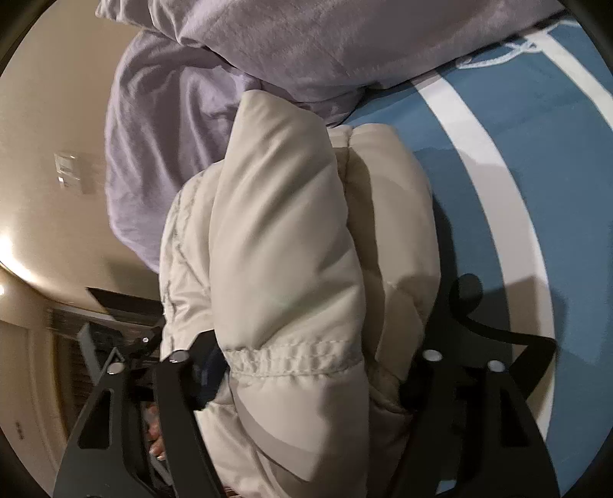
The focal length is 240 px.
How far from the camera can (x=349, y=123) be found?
23.4 centimetres

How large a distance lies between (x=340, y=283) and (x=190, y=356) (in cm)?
6.7

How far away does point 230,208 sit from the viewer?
0.08m

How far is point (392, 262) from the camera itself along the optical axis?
8.7 cm

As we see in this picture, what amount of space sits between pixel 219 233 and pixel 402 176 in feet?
0.28

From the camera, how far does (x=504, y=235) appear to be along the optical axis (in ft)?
0.34

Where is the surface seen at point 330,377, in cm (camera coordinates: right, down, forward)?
(0.7, 3.9, 6.4)

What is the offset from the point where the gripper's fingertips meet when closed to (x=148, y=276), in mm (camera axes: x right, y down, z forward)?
(-817, 101, 894)

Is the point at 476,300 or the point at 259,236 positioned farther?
the point at 476,300

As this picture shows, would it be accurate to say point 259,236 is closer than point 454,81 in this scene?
Yes

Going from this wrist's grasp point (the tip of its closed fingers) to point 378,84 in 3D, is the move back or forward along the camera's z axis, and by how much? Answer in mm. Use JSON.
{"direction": "forward", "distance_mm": 56}

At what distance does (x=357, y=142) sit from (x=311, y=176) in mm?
50

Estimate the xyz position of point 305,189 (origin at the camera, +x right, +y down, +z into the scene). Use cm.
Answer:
(0.0, -2.1, 8.0)

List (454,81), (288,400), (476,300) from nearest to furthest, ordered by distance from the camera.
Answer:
(288,400) → (476,300) → (454,81)

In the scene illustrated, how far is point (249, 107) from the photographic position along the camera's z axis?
0.08 m

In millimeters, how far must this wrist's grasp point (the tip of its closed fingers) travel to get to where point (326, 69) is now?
203

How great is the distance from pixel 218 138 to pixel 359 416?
0.31m

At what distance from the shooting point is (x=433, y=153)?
0.492ft

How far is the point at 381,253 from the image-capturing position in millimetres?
89

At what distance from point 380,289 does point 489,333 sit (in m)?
0.09

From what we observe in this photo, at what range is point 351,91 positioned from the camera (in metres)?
0.21

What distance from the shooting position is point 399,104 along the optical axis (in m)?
0.18

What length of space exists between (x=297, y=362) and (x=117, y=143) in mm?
392

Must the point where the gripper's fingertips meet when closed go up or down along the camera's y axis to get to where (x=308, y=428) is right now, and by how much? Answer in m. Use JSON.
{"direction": "down", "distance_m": 0.021}

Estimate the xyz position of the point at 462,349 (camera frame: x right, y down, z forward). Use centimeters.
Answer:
(9.3, 5.9, 10.9)

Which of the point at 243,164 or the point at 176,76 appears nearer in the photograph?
the point at 243,164

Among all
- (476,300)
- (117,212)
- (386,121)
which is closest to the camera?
(476,300)
